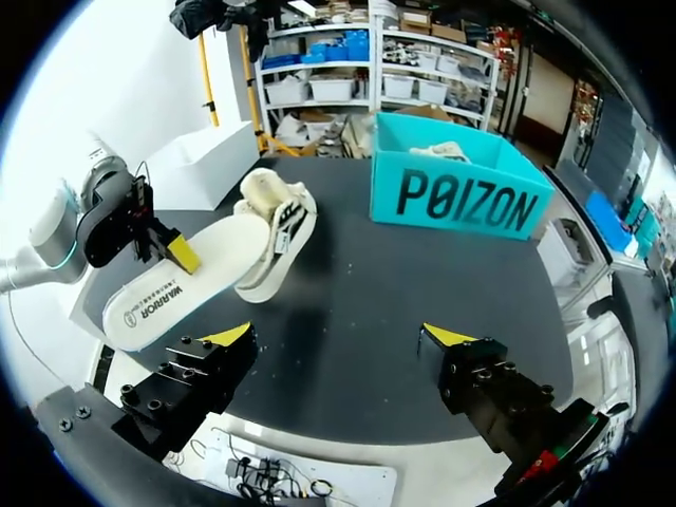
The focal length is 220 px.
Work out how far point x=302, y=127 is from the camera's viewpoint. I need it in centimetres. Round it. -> 224
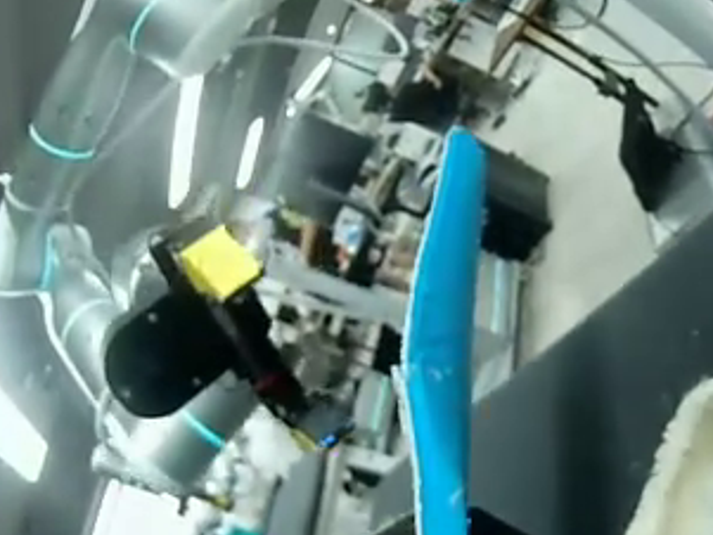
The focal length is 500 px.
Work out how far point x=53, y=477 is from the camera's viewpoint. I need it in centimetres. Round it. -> 448
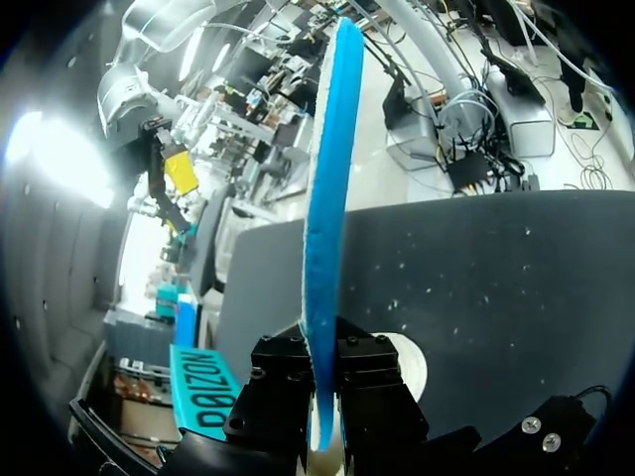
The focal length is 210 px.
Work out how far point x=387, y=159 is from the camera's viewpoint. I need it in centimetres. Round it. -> 125
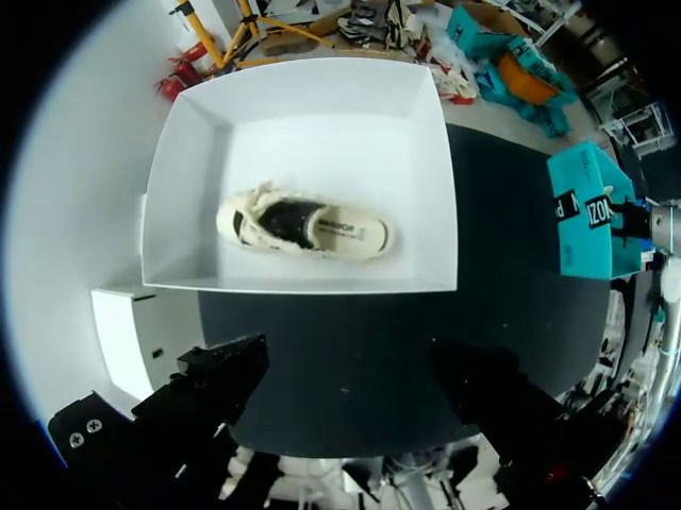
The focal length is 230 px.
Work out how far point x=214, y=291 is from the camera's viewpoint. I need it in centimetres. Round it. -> 34
